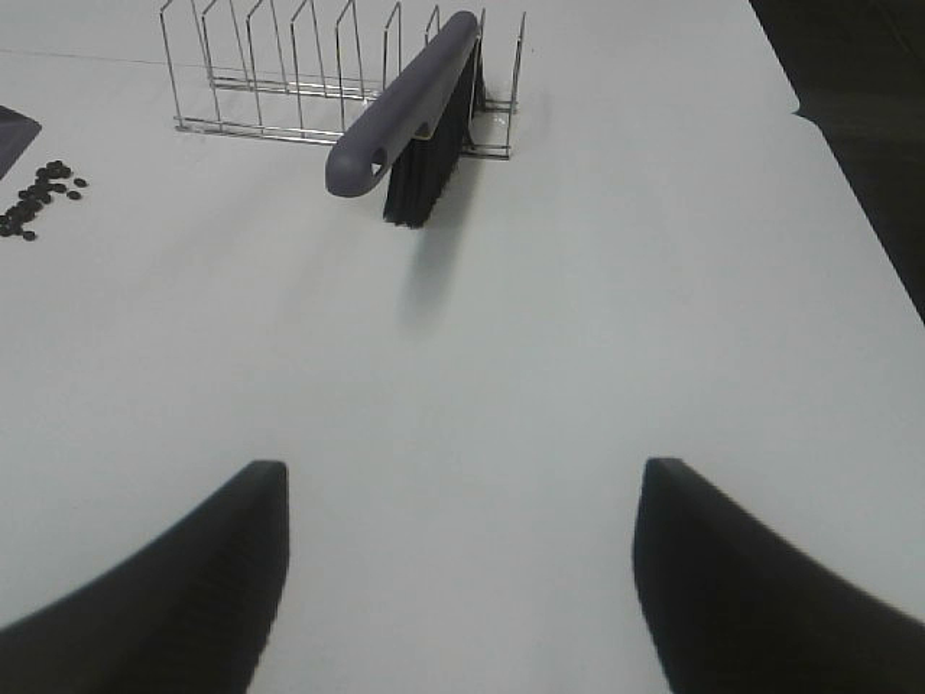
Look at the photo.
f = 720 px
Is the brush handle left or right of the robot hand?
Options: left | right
left
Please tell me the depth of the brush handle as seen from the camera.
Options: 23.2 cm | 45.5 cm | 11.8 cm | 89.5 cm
45.5 cm
